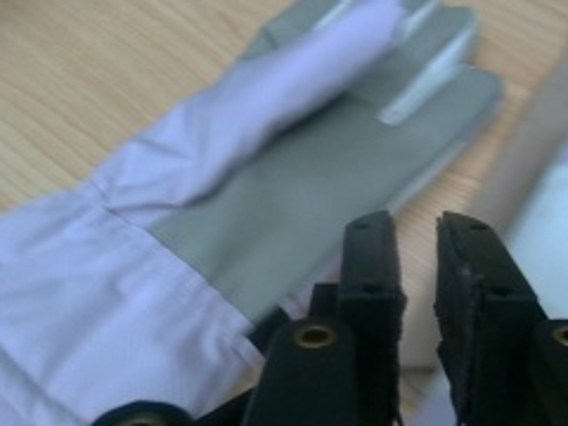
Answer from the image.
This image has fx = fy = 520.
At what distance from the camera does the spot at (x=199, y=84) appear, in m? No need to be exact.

0.27 metres

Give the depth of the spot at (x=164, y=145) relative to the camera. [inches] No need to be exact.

8 inches

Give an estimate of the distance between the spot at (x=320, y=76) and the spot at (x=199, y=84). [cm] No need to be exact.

10 centimetres

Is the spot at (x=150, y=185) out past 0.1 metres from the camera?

Yes

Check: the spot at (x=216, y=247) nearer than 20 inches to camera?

Yes

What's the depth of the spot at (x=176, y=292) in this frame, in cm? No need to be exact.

18 centimetres

